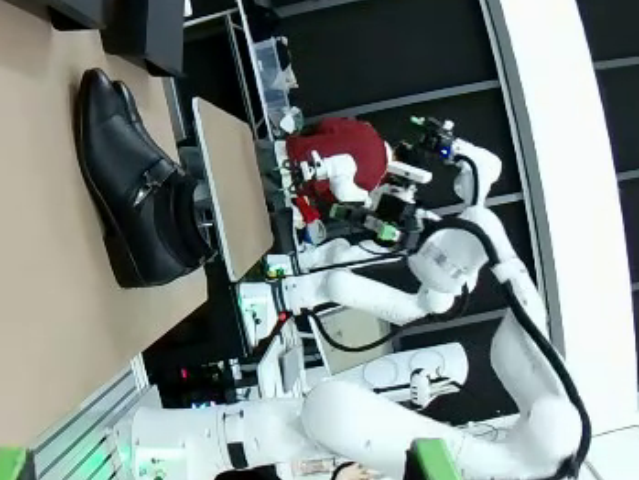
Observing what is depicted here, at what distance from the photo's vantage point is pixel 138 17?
882mm

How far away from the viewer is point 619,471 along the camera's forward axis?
3713 millimetres

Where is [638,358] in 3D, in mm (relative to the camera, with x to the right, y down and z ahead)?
(2374, 828, 4481)

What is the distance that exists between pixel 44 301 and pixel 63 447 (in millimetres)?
324

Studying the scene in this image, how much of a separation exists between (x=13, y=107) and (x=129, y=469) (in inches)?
24.18

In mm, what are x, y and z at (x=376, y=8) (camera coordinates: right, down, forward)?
(443, -1679, 4641)

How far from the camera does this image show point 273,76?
4.821 metres

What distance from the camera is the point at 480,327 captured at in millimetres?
4581

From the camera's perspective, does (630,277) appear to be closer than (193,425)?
No

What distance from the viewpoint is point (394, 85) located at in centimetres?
469.4

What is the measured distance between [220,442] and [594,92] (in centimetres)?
415.1

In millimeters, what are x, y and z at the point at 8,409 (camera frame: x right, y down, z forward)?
(-241, 132, 465)

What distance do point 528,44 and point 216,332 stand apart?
3.286 metres

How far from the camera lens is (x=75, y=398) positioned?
0.588 meters

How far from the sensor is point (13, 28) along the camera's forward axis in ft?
1.982

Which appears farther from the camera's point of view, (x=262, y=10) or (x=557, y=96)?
(x=262, y=10)

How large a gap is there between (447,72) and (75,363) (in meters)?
4.405

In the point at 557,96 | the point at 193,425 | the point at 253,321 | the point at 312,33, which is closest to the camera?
the point at 193,425

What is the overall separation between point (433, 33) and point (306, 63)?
0.946m

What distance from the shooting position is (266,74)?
483.2 cm

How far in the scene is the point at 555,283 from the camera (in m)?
4.444

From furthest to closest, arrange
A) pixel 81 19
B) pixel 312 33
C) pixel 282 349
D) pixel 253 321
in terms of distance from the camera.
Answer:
1. pixel 312 33
2. pixel 282 349
3. pixel 253 321
4. pixel 81 19

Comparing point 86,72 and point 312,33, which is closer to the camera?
point 86,72
